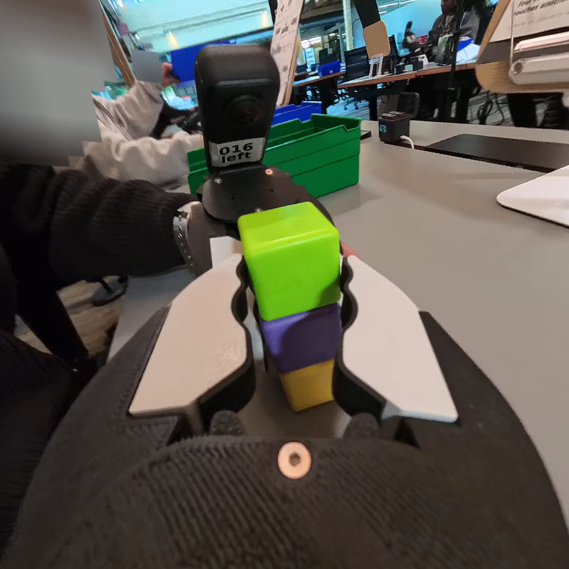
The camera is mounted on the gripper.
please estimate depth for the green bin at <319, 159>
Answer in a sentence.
The green bin at <319, 159> lies at roughly 16.5 in from the camera.
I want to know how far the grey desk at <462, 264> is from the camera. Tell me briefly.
The depth of the grey desk at <462, 264> is 10.1 in.
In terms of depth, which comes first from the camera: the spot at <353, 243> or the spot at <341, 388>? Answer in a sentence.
Depth-wise, of the spot at <353, 243> and the spot at <341, 388>, the nearer is the spot at <341, 388>.
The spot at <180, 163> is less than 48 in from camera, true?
Yes.
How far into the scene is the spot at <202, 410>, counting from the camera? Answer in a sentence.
Along the camera's viewing axis, the spot at <202, 410> is 2.6 in out.
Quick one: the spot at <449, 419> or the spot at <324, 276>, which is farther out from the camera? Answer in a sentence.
For the spot at <324, 276> versus the spot at <449, 419>, the deeper object is the spot at <324, 276>.
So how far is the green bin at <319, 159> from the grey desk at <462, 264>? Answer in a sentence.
The direct distance between the green bin at <319, 159> and the grey desk at <462, 264> works out to 10.6 in.
